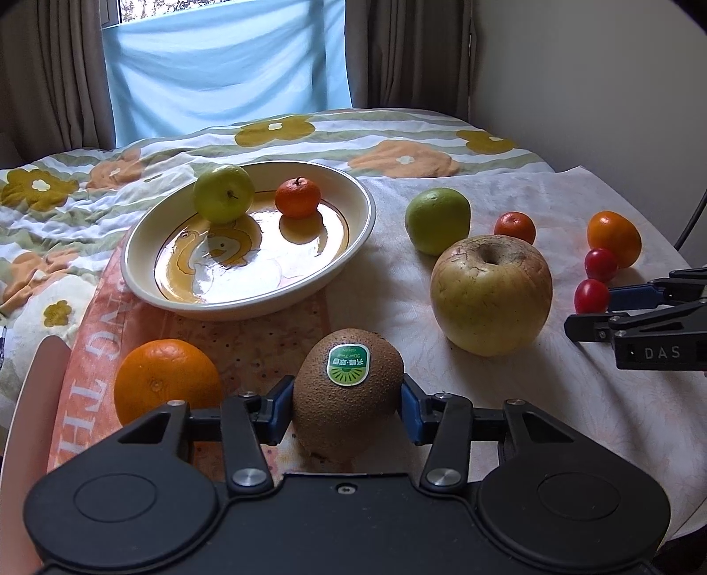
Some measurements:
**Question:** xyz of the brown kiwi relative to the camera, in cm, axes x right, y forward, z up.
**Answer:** [-0.4, 12.1, -4.3]

